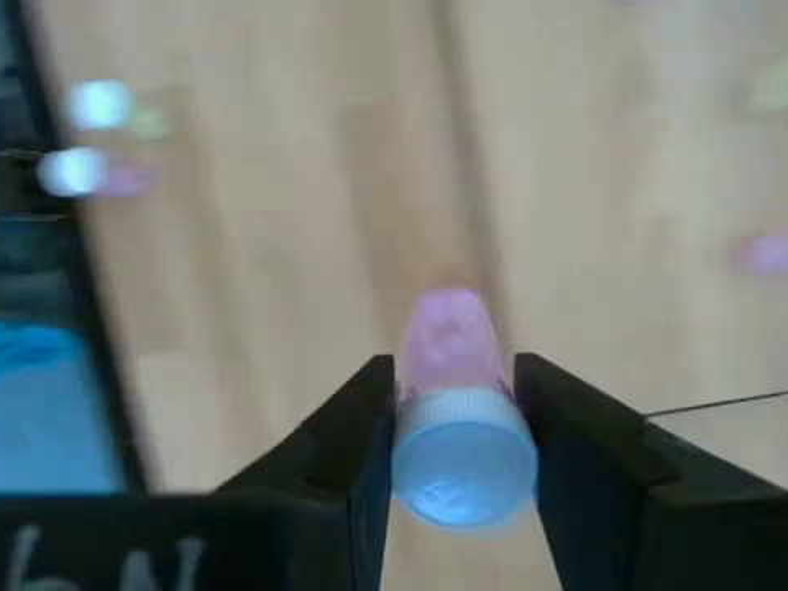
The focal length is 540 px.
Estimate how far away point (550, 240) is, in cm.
31.1
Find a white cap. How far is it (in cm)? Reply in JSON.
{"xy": [467, 452], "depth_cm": 8.4}
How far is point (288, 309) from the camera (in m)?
0.37
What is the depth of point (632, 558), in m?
0.06
